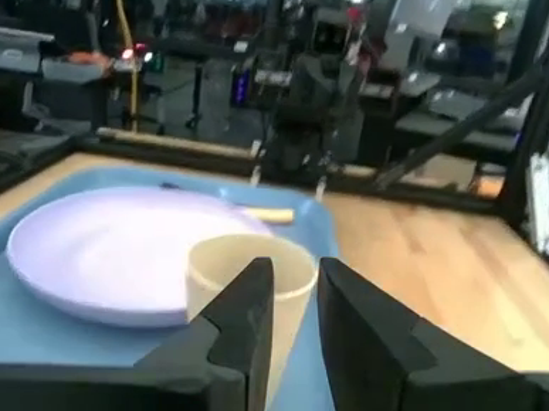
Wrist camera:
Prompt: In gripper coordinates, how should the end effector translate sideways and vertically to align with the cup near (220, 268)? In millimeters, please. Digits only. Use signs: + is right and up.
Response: -32, -98

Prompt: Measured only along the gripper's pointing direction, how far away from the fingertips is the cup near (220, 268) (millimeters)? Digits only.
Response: 186

